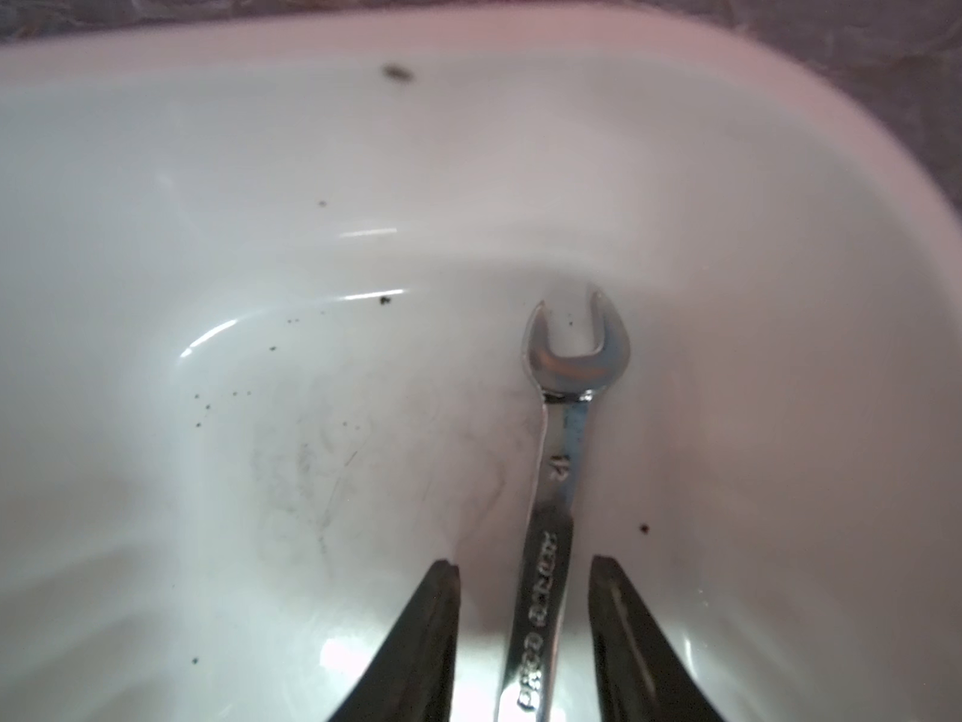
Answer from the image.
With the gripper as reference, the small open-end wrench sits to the right.
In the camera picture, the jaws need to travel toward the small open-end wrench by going up.
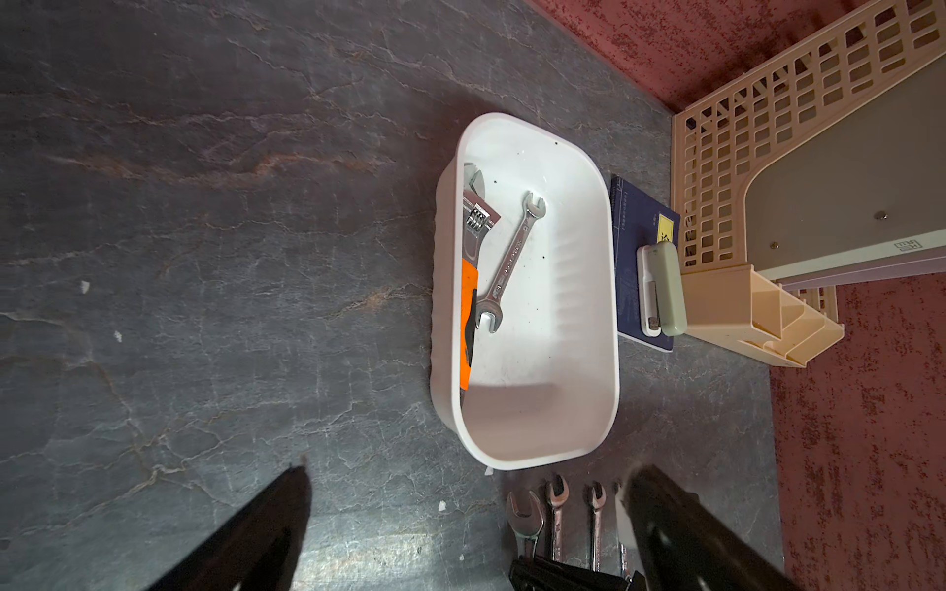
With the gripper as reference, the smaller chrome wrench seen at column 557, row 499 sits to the right.
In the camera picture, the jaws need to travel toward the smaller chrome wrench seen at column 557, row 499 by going down.
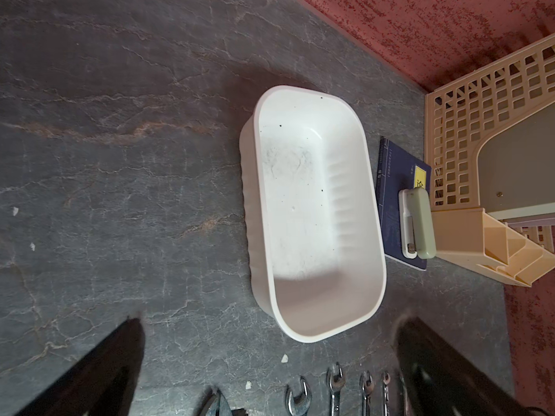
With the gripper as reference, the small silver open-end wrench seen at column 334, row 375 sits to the right.
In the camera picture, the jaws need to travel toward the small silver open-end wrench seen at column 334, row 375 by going down.
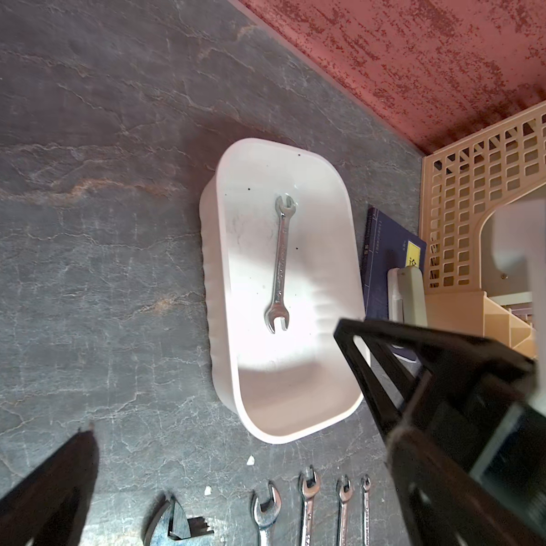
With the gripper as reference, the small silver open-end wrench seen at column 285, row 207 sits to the right.
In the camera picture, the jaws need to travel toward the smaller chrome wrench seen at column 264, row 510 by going down.
